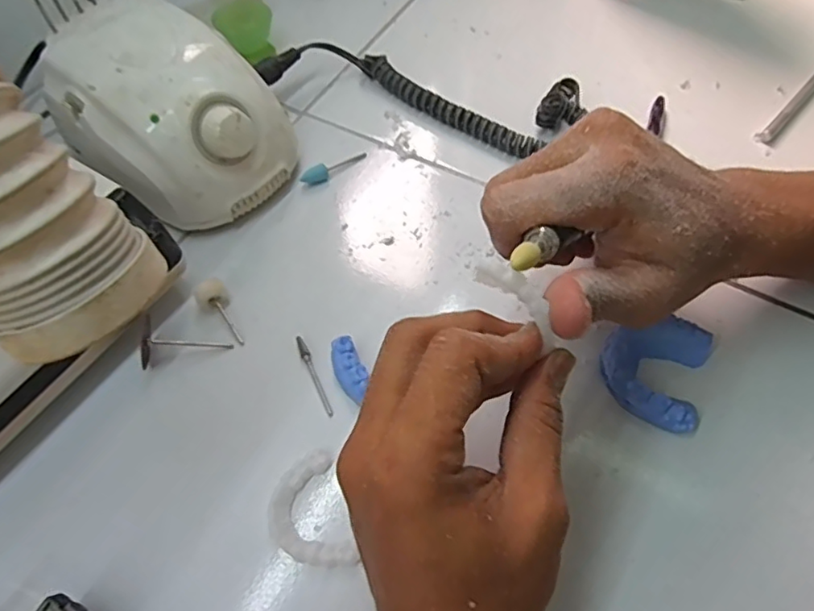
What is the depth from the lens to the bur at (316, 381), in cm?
31.9
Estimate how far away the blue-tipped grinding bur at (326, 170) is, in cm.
38.7
